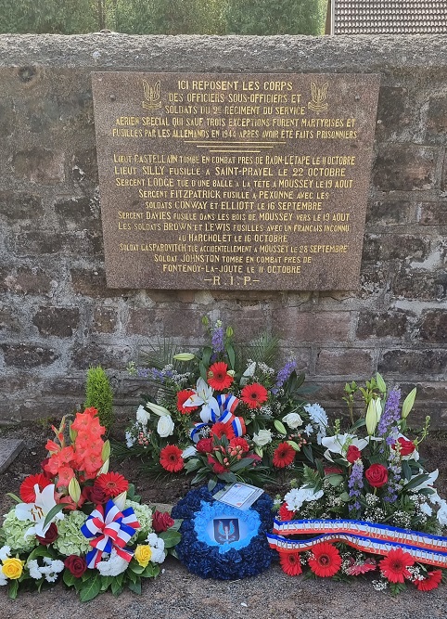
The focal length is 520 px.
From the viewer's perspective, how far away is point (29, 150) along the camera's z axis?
2811mm

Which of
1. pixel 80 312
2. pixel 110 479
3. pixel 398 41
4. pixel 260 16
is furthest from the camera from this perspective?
pixel 260 16

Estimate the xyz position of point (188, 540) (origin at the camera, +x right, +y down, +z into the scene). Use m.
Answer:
(-0.15, 0.98, 2.18)

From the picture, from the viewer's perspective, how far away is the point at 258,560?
2.12 metres

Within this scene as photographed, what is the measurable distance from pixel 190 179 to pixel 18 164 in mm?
956

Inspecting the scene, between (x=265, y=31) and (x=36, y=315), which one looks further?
(x=265, y=31)

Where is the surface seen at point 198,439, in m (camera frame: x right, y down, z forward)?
(-0.13, 0.70, 2.78)

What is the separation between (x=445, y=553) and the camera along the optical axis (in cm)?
208

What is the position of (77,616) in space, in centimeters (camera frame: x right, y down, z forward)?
(-55, 115, 193)

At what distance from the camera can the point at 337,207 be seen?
9.29 feet

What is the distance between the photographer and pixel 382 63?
262 cm

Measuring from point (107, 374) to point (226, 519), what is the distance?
4.32ft

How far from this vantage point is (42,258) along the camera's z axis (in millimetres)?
3025

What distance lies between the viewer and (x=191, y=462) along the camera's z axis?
2676 millimetres

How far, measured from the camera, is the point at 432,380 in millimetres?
3213

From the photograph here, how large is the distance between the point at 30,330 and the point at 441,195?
2.53 metres

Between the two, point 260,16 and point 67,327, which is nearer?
point 67,327

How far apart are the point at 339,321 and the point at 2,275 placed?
80.2 inches

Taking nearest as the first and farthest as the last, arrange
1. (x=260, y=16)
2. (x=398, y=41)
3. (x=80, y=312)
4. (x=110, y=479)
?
(x=110, y=479) → (x=398, y=41) → (x=80, y=312) → (x=260, y=16)

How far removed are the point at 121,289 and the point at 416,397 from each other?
6.40 ft

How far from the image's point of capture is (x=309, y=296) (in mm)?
3074

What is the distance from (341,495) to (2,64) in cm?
267

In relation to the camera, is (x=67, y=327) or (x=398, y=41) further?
(x=67, y=327)
